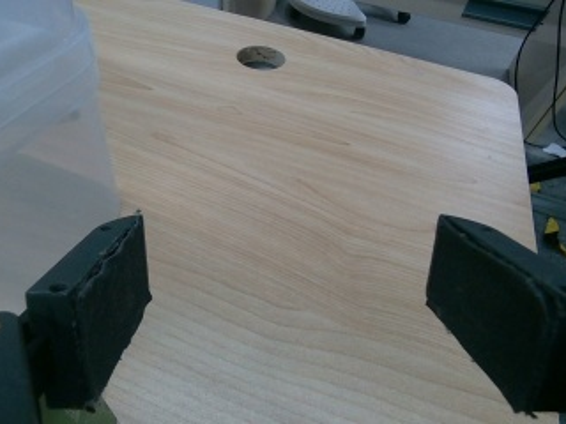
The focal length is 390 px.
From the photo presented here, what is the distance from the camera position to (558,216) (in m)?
1.174

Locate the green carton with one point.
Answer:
(69, 417)

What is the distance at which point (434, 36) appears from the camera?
192.0 centimetres

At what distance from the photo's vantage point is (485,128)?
0.352 metres

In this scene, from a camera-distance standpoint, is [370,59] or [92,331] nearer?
[92,331]

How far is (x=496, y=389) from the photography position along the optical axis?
0.640ft

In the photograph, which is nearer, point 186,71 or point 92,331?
point 92,331

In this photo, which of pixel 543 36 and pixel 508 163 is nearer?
pixel 508 163

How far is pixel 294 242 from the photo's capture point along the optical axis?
239 millimetres

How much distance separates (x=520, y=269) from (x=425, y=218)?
20.4cm

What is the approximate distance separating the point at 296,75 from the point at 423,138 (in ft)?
0.442

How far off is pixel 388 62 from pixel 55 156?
1.156ft

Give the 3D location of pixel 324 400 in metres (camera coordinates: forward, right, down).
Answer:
(0.180, 0.019, 0.088)

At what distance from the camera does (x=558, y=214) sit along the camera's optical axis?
1178 mm

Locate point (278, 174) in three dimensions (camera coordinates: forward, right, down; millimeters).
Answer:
(278, -4, -27)

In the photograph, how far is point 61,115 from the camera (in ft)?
0.507

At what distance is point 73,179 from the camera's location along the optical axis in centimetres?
19.1

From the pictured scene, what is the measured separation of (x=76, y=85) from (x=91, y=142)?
0.038 meters
